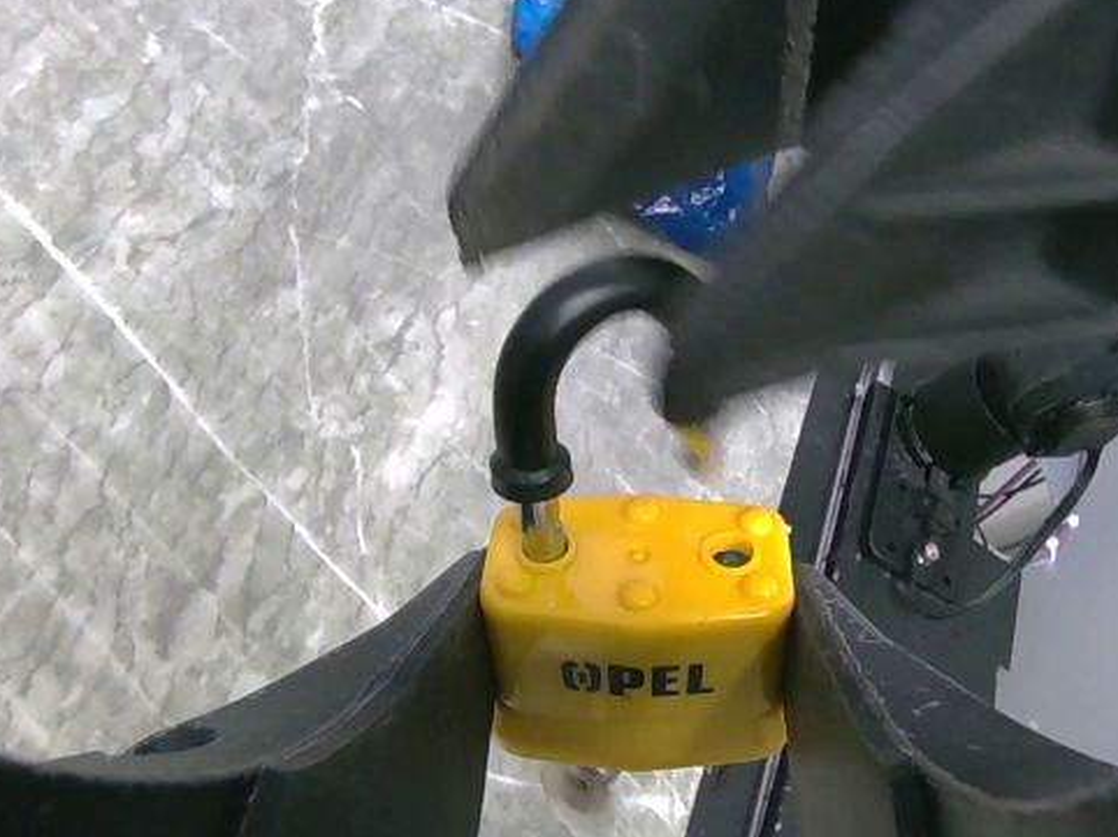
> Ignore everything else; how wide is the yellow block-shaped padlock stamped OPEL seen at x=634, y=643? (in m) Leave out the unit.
0.041
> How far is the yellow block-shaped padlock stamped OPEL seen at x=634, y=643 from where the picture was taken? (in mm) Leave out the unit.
123
